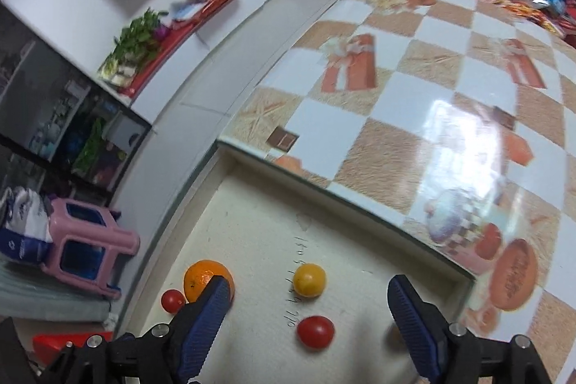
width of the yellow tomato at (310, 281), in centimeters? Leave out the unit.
2.2
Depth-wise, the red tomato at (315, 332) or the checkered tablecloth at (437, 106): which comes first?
red tomato
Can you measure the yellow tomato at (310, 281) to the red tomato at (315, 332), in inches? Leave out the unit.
1.2
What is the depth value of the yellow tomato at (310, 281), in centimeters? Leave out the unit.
14.9
